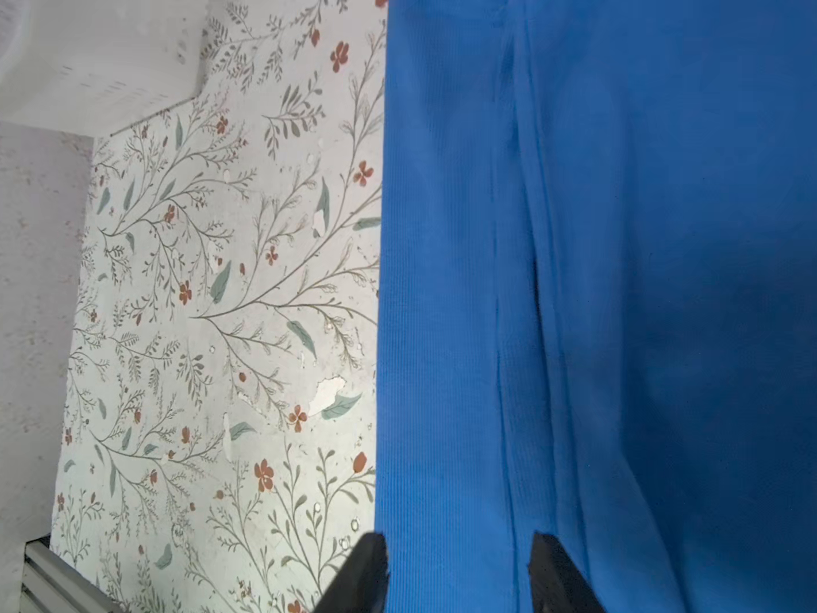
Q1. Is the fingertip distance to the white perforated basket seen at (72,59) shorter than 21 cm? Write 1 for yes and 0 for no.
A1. 0

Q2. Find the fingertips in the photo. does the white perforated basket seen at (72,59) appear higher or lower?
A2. higher

